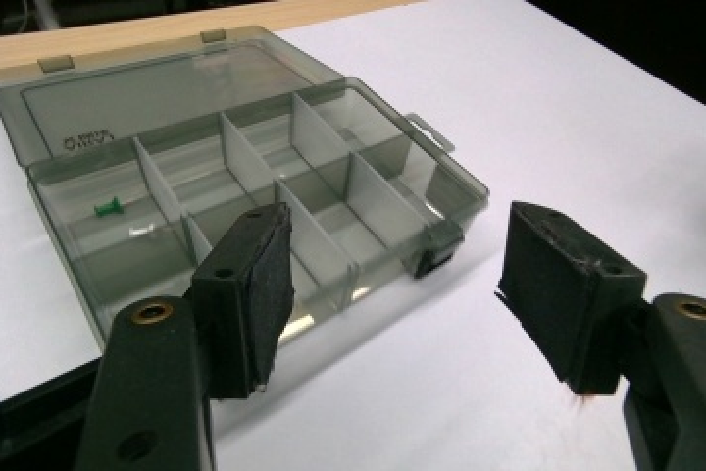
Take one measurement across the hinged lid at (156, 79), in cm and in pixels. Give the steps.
Actual span ~ 20.1 cm
Edge pixels: (5, 119), (289, 45)
Span in pixels = sqrt((289 - 5)**2 + (119 - 45)**2) = 293 px
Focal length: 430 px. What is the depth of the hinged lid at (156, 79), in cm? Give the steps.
Depth = focal length * actual span / span in pixels = 430 * 20.1 / 293 = 29.5 cm
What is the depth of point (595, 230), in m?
0.299
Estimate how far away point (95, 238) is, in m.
0.223
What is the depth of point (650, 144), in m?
0.387
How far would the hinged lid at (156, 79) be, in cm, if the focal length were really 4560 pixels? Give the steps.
Depth = focal length * actual span / span in pixels = 4560 * 20.1 / 293 = 312.8 cm
